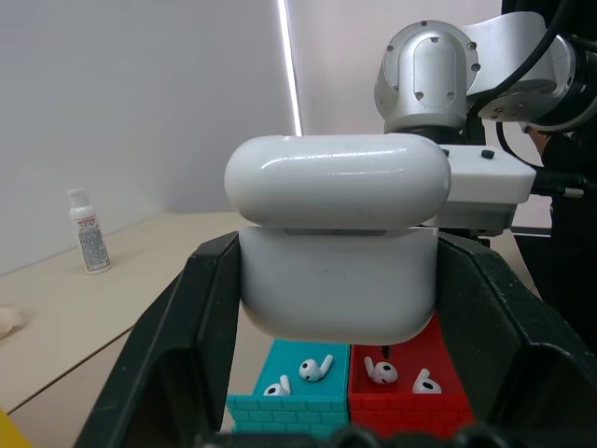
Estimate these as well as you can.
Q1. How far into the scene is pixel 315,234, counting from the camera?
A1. Pixel 315,234 sits about 89 mm away.

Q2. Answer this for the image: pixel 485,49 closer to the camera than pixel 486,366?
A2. no

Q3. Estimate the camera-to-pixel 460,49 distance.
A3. I'd estimate 234 mm.

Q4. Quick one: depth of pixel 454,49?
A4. Close to 231 mm.

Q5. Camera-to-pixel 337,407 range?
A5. Its depth is about 205 mm.

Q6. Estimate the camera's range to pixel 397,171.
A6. Roughly 76 mm from the viewpoint.

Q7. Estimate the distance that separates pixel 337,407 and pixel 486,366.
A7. The distance is about 158 mm.

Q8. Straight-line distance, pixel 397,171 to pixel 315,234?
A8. Straight line: 25 mm.

